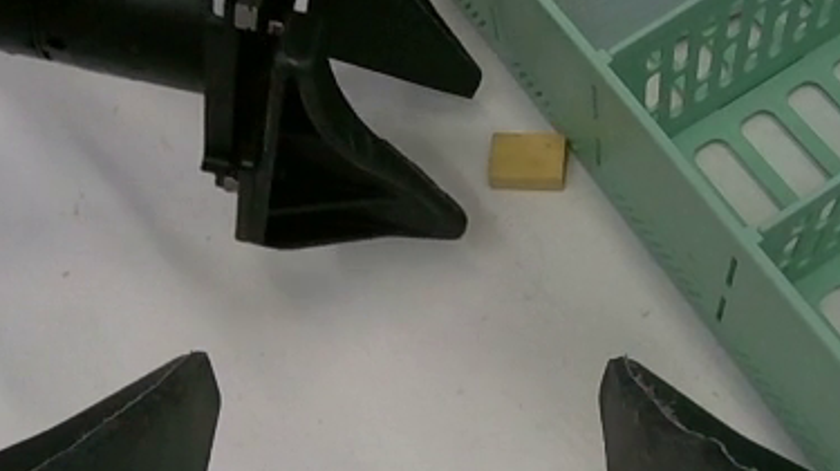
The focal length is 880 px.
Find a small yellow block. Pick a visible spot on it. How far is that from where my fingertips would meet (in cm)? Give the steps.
Where the fingertips would meet: at (407, 380), depth ≈ 14.9 cm
Small yellow block: at (525, 162), depth ≈ 37.3 cm
Forward = object depth - fingertip depth = 37.3 - 14.9 = 22.4 cm
Right of the fingertips ≈ 4.1 cm
Down from the fingertips ≈ -6.7 cm
Distance = √(forward² + right² + down²) = √(22.4² + 4.1² + (-6.7)²) = 23.7 cm
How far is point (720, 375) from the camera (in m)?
0.34
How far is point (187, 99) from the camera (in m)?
0.44
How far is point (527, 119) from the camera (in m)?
0.40
